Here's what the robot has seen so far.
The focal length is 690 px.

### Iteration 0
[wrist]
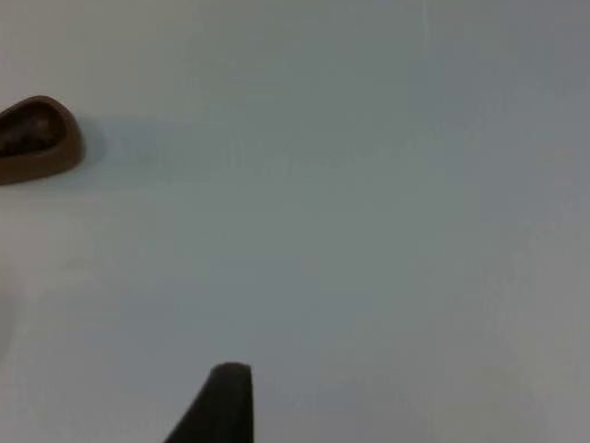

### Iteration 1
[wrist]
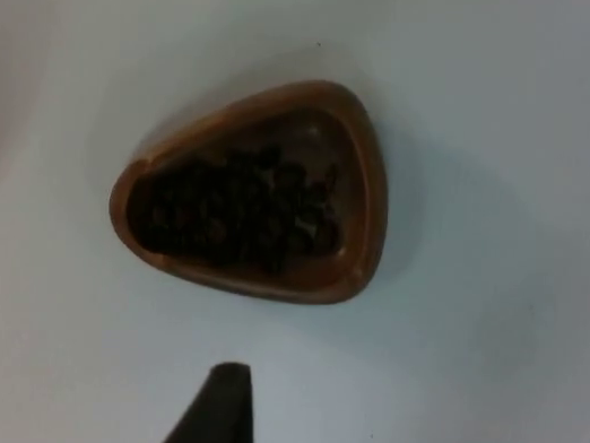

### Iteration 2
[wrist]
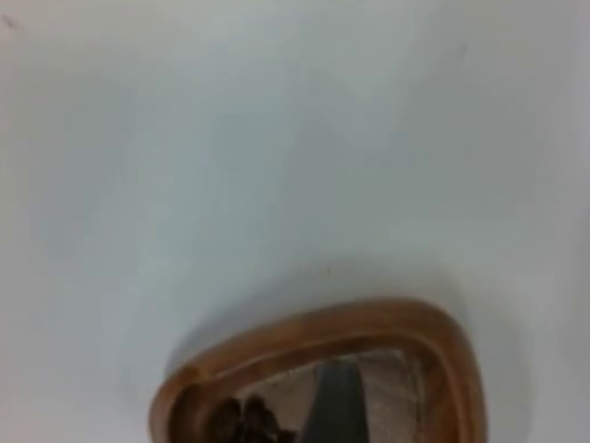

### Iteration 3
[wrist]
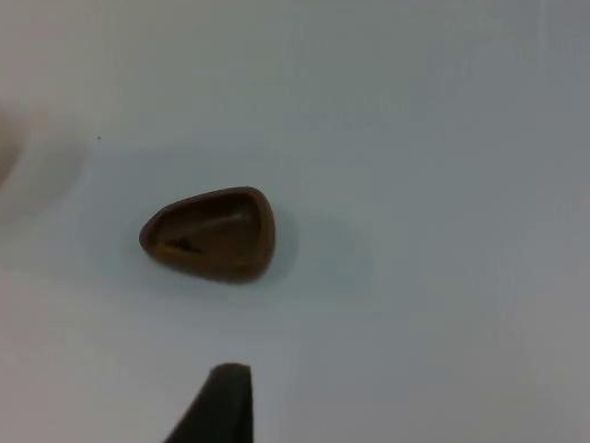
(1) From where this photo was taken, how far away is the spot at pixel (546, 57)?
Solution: The camera sees the spot at pixel (546, 57) at a depth of 62.5cm.
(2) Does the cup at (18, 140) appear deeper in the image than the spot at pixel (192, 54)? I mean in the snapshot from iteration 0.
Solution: nope
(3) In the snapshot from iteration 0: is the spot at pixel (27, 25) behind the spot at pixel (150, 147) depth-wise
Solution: yep
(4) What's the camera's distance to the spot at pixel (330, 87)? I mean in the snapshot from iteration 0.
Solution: The depth at the spot at pixel (330, 87) is 59.6cm.
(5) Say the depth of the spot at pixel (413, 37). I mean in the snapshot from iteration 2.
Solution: Relative to the camera, the spot at pixel (413, 37) sits at a depth of 20.7cm.
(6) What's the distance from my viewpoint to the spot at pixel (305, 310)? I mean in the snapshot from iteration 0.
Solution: The distance from the camera to the spot at pixel (305, 310) comes out to 44.8cm.
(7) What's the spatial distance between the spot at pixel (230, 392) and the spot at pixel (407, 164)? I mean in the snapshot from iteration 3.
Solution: The real-world distance between the spot at pixel (230, 392) and the spot at pixel (407, 164) is approximately 45.5cm.
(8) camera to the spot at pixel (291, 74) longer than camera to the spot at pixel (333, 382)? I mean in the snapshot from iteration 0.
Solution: yep
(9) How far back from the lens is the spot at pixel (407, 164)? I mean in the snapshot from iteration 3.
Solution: The distance from the camera to the spot at pixel (407, 164) is 54.2cm.
